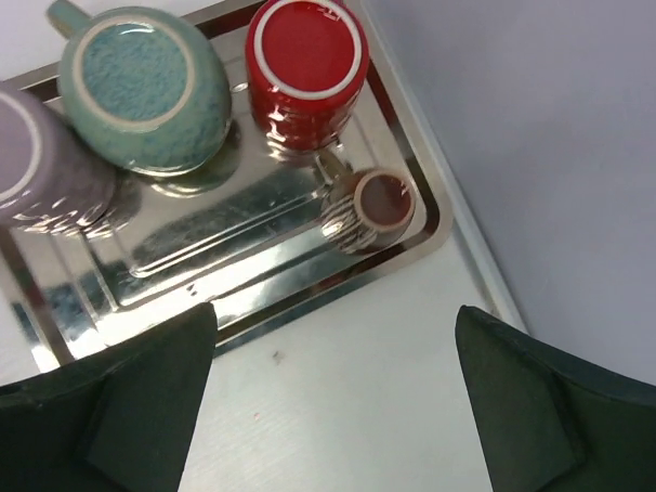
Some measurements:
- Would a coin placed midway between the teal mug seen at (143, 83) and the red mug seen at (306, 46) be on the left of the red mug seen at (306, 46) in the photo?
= yes
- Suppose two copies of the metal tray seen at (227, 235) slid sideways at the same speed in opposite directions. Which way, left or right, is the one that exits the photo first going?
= left
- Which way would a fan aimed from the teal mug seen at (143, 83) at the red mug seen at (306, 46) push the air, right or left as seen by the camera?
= right
